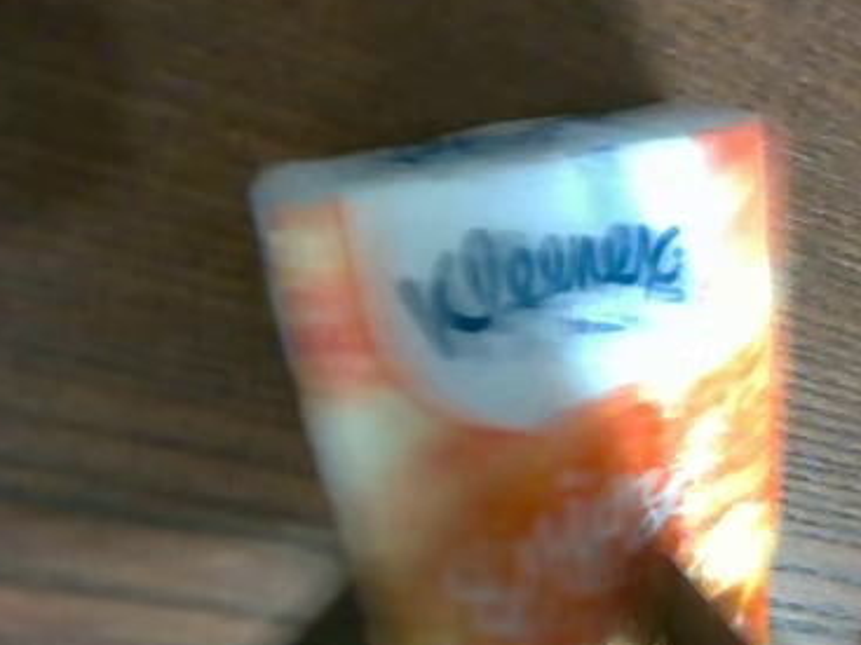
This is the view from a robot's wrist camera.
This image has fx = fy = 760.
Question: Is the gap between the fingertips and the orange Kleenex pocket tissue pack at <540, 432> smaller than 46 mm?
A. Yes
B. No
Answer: A

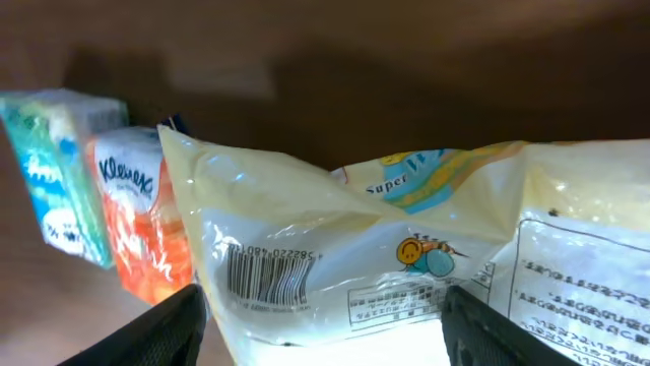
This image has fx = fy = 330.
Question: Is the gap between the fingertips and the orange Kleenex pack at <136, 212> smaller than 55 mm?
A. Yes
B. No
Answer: B

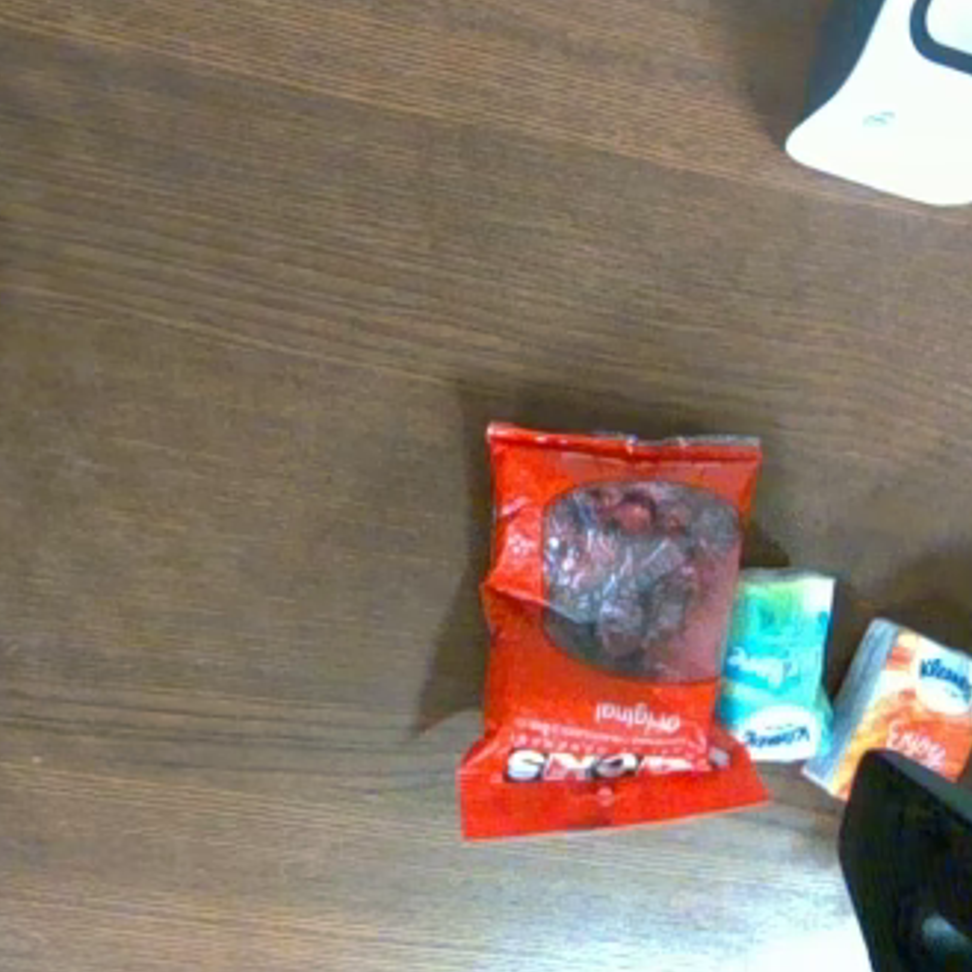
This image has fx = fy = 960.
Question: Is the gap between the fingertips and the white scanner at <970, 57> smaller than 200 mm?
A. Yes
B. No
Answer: B

